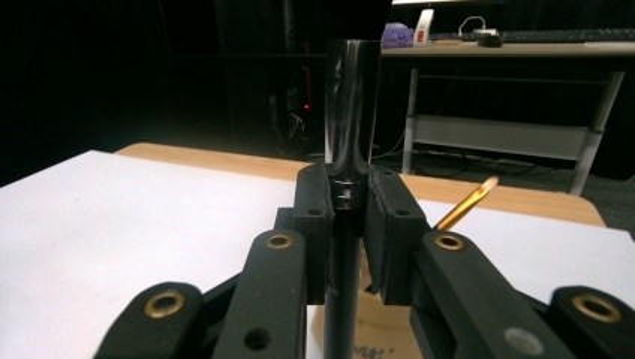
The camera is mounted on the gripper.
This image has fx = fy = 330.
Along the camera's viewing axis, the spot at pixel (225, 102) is 5 ft out.
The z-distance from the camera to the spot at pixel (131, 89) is 5 ft.
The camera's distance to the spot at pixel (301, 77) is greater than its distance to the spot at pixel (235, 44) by 2 ft.
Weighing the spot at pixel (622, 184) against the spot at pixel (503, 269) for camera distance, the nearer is the spot at pixel (503, 269).
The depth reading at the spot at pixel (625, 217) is 5 ft.
